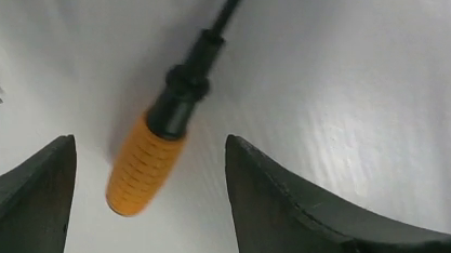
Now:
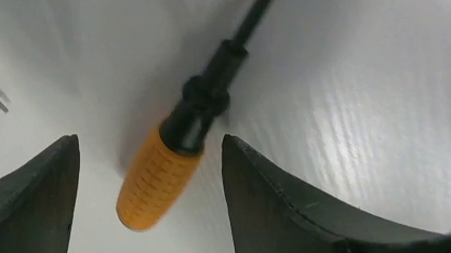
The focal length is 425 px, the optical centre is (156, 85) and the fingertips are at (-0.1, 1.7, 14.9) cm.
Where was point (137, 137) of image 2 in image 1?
[125, 124]
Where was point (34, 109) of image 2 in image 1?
[28, 98]
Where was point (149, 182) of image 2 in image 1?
[136, 167]
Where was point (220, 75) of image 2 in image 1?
[199, 62]
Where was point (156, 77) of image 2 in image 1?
[142, 67]
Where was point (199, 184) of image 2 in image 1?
[185, 168]
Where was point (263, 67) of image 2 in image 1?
[242, 56]
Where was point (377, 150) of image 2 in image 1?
[358, 142]
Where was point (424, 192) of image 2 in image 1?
[402, 184]
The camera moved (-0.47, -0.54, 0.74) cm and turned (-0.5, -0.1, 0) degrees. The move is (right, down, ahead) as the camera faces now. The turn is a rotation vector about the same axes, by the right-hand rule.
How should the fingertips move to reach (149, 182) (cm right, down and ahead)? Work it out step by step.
Same point in image 1: (136, 167)
Lens distortion: small
Corrected for the turn = (136, 167) rotated by (0.5, 0.1, 0) degrees = (137, 163)
Shift in y = 163 - 182 = -19 px
Pixels from centre = 163 - 85 = 78 px
Depth = (focal length * move down - pixels from centre * move ahead) / shift = (425 * (-0.54) - 78 * 0.74) / (-19) = (-229.5 - 57.72) / (-19) = -287.22 / (-19) = 15.1 cm
Right of the camera = (x - centre x) * depth / focal length = (149 - 156) * 15.1 / 425 = -0.2 cm
Down from the camera = (y - centre y) * depth / focal length = (182 - 85) * 15.1 / 425 = 3.4 cm
Offset = (right, down, depth) - fingertips = (-0.2, 3.4, 15.1) - (-0.1, 1.7, 14.9) = (-0.1, 1.7, 0.2) cm
Between the fingers? maybe
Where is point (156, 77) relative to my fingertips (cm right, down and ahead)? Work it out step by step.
Same point in image 1: (142, 67)
Lens distortion: small
Corrected for the turn = (142, 67) rotated by (0.5, 0.1, 0) degrees = (143, 63)
Shift in y = 63 - 77 = -14 px
Pixels from centre = 63 - 85 = -22 px
Depth = (focal length * move down - pixels from centre * move ahead) / shift = (425 * (-0.54) - (-22) * 0.74) / (-14) = (-229.5 - (-16.28)) / (-14) = -213.22 / (-14) = 15.2 cm
Right of the camera = (x - centre x) * depth / focal length = (156 - 156) * 15.2 / 425 = 0.0 cm
Down from the camera = (y - centre y) * depth / focal length = (77 - 85) * 15.2 / 425 = -0.3 cm
Offset = (right, down, depth) - fingertips = (0.0, -0.3, 15.2) - (-0.1, 1.7, 14.9) = (0.1, -2.0, 0.3) cm
Between the fingers? no
